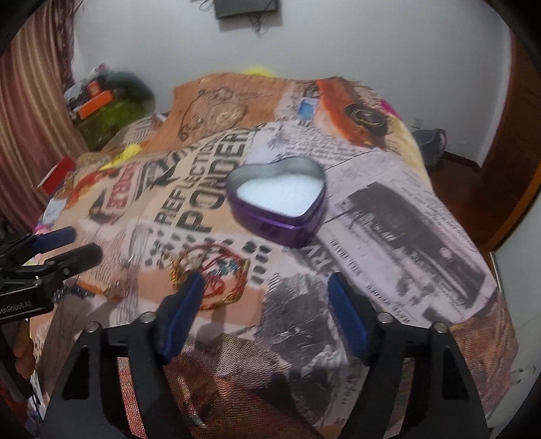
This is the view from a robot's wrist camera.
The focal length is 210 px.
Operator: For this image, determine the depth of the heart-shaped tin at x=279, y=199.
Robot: 7.3 inches
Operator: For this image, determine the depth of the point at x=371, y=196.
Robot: 8.0 inches
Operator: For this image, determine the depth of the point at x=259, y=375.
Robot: 3.3 inches
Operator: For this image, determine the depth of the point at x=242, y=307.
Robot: 5.3 inches
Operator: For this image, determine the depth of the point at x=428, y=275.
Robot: 4.8 inches
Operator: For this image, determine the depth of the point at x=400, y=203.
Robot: 7.2 inches
